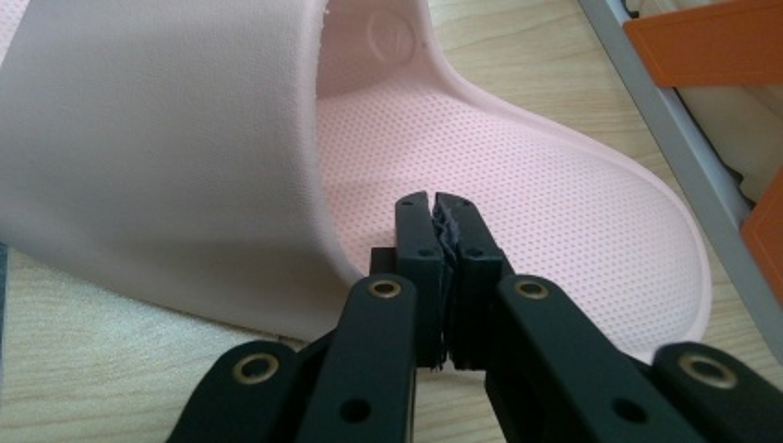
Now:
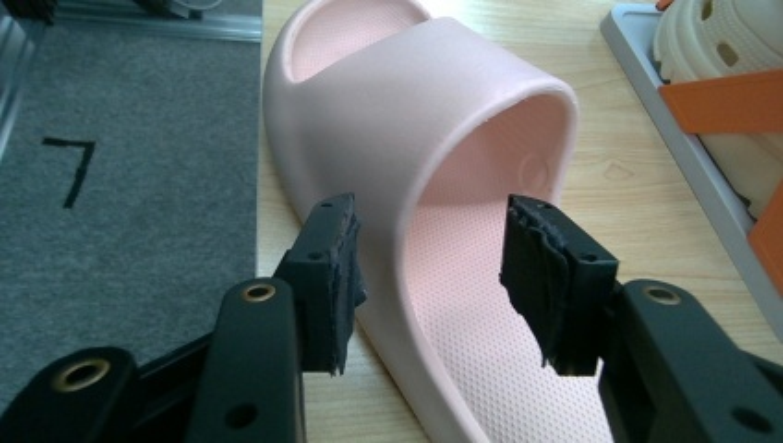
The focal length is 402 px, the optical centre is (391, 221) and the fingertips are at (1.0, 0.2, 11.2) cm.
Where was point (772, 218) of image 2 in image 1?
[774, 206]
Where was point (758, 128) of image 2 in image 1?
[760, 78]
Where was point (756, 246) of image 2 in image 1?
[751, 242]
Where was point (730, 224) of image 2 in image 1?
[718, 211]
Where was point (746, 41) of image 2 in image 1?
out of view
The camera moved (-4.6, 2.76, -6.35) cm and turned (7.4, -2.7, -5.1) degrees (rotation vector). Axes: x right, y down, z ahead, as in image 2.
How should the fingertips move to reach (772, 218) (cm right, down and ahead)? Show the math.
Match in image 1: (774, 206)
Lens distortion: small
Corrected for the turn = (774, 206) rotated by (-7.4, 2.7, 5.1) degrees = (813, 296)
Shift in y = 296 - 218 = 78 px
Pixels from centre = 296 - 221 = 75 px
Depth = (focal length · move down - pixels from centre · move ahead) / shift = (402 · 2.76 - 75 · (-6.35)) / 78 = (1109.52 - (-476.25)) / 78 = 1585.77 / 78 = 20.3 cm
Right of the camera ≈ 19.4 cm
Down from the camera ≈ -0.2 cm
From the fingertips = (right, down, depth) - fingertips = (19.4, -0.2, 20.3) - (1.0, 0.2, 11.2) = (18.4, -0.4, 9.1) cm
Is that point where the fingertips would close? no
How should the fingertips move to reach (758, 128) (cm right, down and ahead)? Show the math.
Match in image 1: (760, 78)
Lens distortion: small
Corrected for the turn = (760, 78) rotated by (-7.4, 2.7, 5.1) degrees = (793, 163)
Shift in x = 793 - 758 = 35 px
Pixels from centre = 793 - 391 = 402 px
Depth = (focal length · move right - pixels from centre · move ahead) / shift = (402 · (-4.6) - 402 · (-6.35)) / 35 = (-1849.2 - (-2552.7)) / 35 = 703.5 / 35 = 20.1 cm
Right of the camera ≈ 18.5 cm
Down from the camera ≈ -4.7 cm
From the fingertips = (right, down, depth) - fingertips = (18.5, -4.7, 20.1) - (1.0, 0.2, 11.2) = (17.5, -4.9, 8.9) cm
Is that point where the fingertips would close? no
